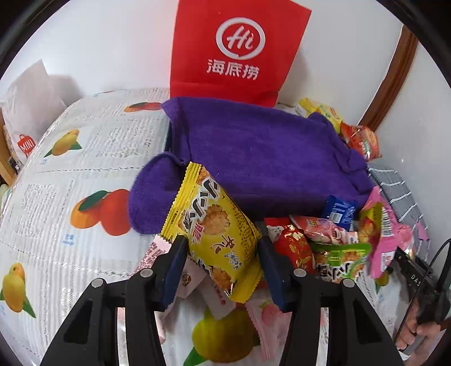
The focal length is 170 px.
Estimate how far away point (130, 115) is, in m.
0.26
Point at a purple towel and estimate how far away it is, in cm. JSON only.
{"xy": [279, 163], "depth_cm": 23.7}
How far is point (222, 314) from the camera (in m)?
0.11
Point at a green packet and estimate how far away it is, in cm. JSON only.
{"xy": [337, 262], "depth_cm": 12.6}
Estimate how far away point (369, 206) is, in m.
0.17
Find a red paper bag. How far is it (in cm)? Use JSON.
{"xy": [234, 50], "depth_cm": 21.8}
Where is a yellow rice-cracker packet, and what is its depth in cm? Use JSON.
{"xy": [223, 238], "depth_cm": 10.0}
